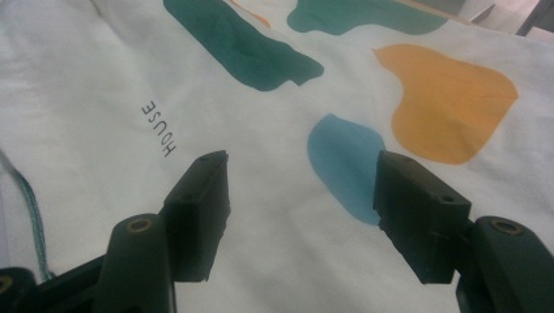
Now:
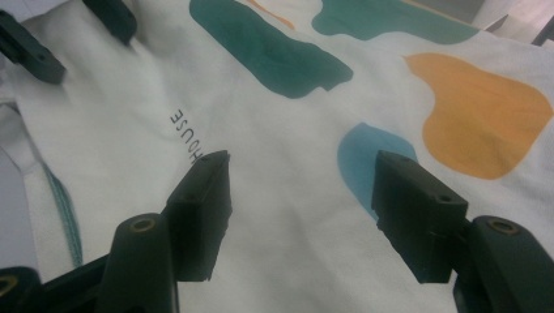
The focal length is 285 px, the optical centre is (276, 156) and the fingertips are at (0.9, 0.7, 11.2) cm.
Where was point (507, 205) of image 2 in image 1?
[472, 187]
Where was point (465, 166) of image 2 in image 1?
[432, 153]
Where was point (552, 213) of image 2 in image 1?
[514, 192]
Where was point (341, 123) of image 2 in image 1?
[311, 114]
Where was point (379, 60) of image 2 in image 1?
[350, 55]
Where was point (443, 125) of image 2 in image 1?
[411, 115]
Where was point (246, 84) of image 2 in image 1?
[217, 76]
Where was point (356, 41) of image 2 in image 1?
[328, 36]
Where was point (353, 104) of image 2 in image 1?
[323, 97]
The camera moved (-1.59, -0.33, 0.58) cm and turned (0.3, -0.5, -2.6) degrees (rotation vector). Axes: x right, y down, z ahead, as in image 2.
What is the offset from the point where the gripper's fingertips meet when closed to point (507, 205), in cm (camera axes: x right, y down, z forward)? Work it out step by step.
Match in image 1: (472, 187)
Lens distortion: small
With the camera's turn undone = (472, 187) rotated by (-0.3, 0.5, 2.6) degrees = (474, 198)
Disparity in x = 474 - 507 = -33 px
Pixels from centre = 474 - 276 = 198 px
Depth = (focal length × move right - pixels from centre × move ahead) / disparity = (285 × (-1.59) - 198 × 0.58) / (-33) = (-453.15 - 114.84) / (-33) = -567.99 / (-33) = 17.2 cm
Right of the camera ≈ 14.1 cm
Down from the camera ≈ 3.0 cm
Offset = (right, down, depth) - fingertips = (14.1, 3.0, 17.2) - (0.9, 0.7, 11.2) = (13.2, 2.3, 6.0) cm
If I closed now, would that point be between the fingertips? no
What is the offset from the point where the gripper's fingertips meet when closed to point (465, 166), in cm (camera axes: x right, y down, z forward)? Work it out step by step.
Match in image 1: (432, 153)
Lens distortion: small
With the camera's turn undone = (432, 153) rotated by (-0.3, 0.5, 2.6) degrees = (435, 162)
Disparity in x = 435 - 465 = -30 px
Pixels from centre = 435 - 276 = 159 px
Depth = (focal length × move right - pixels from centre × move ahead) / disparity = (285 × (-1.59) - 159 × 0.58) / (-30) = (-453.15 - 92.22) / (-30) = -545.37 / (-30) = 18.2 cm
Right of the camera = (x - centre x) × depth / focal length = (465 - 276) × 18.2 / 285 = 12.1 cm
Down from the camera = (y - centre y) × depth / focal length = (166 - 156) × 18.2 / 285 = 0.6 cm
Offset = (right, down, depth) - fingertips = (12.1, 0.6, 18.2) - (0.9, 0.7, 11.2) = (11.2, -0.1, 7.0) cm
If I closed now, would that point be between the fingertips? no
